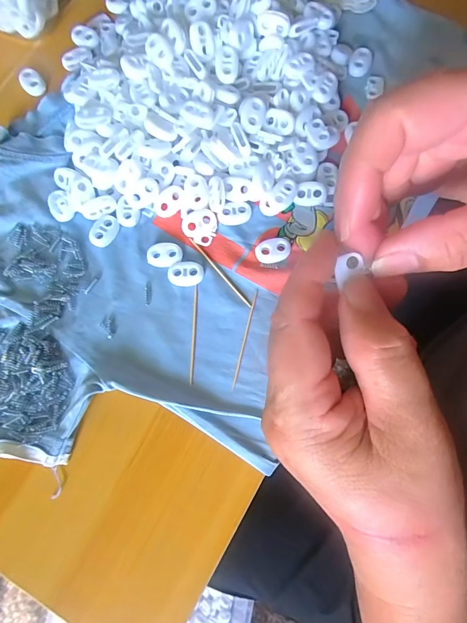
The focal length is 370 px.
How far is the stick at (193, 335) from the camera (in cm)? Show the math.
Endpoints: (197, 285), (191, 384)
Actual size ≈ 6.1 cm
Apparent size = √((197 - 191)² + (384 - 285)²) = 99 px
Distance = focal length × actual size / apparent size = 370 × 6.1 / 99 = 22.8 cm
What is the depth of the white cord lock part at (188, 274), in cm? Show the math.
Endpoints: (167, 274), (204, 274)
Actual size ≈ 2.3 cm
Apparent size = 204 - 167 = 37 px
Distance = focal length × actual size / apparent size = 370 × 2.3 / 37 = 23.0 cm
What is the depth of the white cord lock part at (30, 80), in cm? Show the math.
Endpoints: (20, 70), (44, 94)
Actual size ≈ 2.4 cm
Apparent size = √((44 - 20)² + (94 - 70)²) = 34 px
Distance = focal length × actual size / apparent size = 370 × 2.4 / 34 = 26.1 cm
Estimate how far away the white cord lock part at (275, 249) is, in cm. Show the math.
Endpoints: (254, 250), (290, 250)
Actual size ≈ 2.3 cm
Apparent size = 290 - 254 = 36 px
Distance = focal length × actual size / apparent size = 370 × 2.3 / 36 = 23.6 cm
